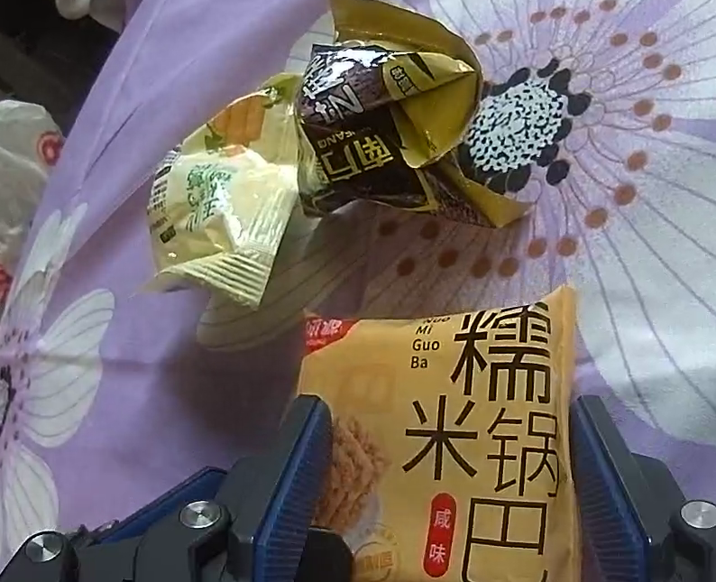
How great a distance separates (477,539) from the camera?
0.095m

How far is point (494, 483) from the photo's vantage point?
97 mm

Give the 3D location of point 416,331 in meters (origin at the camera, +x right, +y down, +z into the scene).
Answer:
(0.012, 0.008, 0.113)

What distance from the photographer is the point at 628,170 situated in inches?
5.18

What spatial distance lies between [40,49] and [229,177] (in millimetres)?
1219

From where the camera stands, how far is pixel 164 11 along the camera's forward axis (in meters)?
0.344

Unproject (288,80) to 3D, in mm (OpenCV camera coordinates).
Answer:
(-27, -75, 191)

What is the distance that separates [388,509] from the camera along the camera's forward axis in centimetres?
10.4

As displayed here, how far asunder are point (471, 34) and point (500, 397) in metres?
0.138

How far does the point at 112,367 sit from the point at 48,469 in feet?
0.238

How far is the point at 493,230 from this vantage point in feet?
0.499

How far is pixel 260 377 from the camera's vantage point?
0.598 feet

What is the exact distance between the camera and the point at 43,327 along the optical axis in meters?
0.281

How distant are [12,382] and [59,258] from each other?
83 millimetres

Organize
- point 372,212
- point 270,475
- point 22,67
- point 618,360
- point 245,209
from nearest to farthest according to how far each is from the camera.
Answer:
1. point 270,475
2. point 618,360
3. point 245,209
4. point 372,212
5. point 22,67

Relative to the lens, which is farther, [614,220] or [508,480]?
[614,220]

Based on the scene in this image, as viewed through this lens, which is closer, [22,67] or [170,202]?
[170,202]

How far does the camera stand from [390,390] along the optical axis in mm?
110

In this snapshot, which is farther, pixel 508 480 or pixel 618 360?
pixel 618 360

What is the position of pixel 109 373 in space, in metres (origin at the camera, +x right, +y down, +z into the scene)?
(-0.114, 0.037, 0.234)

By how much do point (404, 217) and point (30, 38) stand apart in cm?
124.6

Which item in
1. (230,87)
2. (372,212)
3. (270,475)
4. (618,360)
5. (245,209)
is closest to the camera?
(270,475)

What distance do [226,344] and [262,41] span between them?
142mm
